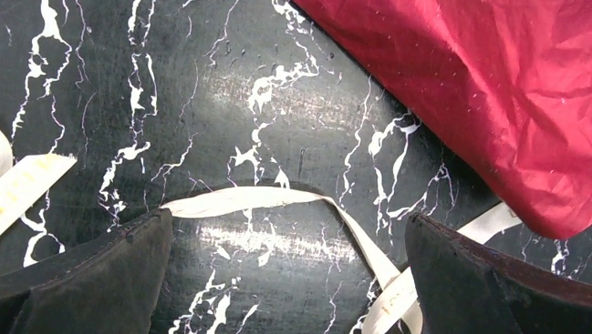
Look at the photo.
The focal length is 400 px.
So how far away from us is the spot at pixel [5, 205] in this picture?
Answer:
around 25.7 cm
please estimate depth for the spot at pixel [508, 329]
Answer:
around 7.9 cm
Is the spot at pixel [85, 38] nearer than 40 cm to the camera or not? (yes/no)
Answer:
yes
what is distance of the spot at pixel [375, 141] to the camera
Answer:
around 33.6 cm
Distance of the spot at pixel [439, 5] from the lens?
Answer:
around 26.8 cm
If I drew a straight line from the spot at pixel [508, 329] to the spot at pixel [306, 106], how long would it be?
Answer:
around 25.4 cm
